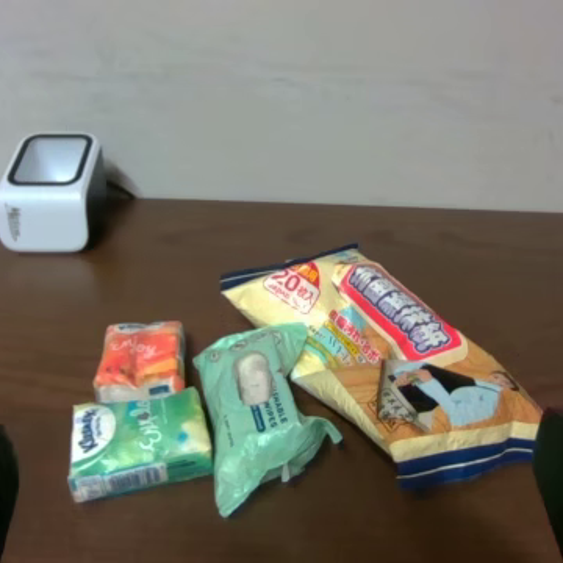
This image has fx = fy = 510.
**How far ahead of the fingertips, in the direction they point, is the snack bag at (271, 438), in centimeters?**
13.2 centimeters

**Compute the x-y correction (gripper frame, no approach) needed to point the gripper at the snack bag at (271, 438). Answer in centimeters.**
0.3 centimeters right; 11.2 centimeters down

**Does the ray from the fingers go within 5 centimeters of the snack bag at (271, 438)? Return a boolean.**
false

